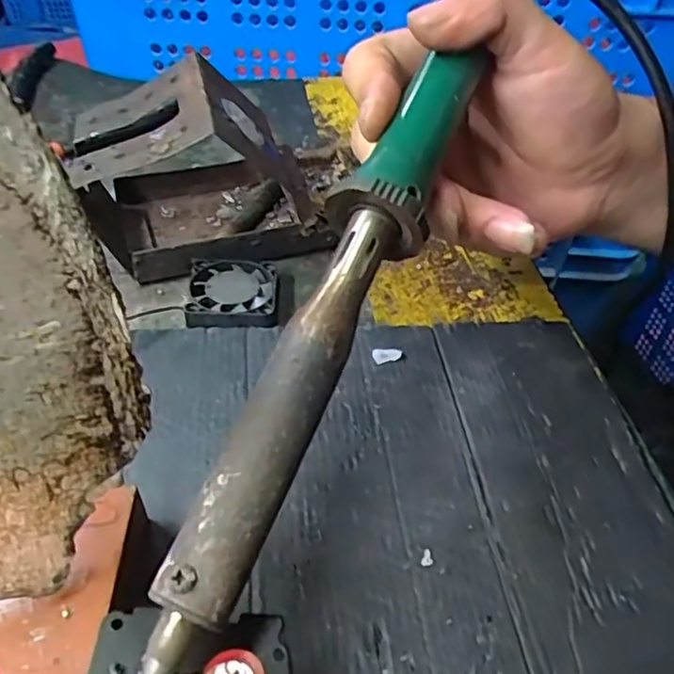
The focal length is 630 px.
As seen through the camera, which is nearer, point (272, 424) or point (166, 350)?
point (272, 424)

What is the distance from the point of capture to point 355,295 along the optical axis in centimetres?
18.3

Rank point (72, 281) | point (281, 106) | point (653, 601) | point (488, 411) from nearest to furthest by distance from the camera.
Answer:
point (72, 281)
point (653, 601)
point (488, 411)
point (281, 106)

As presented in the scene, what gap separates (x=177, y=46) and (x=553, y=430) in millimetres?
489

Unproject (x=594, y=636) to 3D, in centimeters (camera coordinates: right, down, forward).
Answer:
(7.9, 9.2, 19.3)

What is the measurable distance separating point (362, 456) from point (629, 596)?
0.098 metres

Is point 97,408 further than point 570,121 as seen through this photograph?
No

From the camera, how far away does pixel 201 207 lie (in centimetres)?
35.2

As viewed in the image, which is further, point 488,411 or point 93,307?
point 488,411

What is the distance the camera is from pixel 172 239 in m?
0.330

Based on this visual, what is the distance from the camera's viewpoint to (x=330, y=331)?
0.174m

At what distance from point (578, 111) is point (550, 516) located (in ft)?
0.471

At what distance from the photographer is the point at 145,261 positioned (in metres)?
0.296

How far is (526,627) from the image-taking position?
194mm

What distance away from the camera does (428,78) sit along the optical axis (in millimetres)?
215

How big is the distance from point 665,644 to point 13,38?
1919 millimetres

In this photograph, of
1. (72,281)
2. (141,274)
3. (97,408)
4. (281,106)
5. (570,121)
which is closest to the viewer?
(72,281)

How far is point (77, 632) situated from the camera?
0.167 meters

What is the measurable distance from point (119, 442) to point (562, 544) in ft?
0.488

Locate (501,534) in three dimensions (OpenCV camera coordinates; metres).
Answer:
(0.056, 0.068, 0.216)

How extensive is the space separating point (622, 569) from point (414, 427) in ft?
0.279

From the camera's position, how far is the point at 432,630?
19.2 cm

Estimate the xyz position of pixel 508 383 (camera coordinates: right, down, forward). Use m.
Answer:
(0.072, 0.019, 0.264)
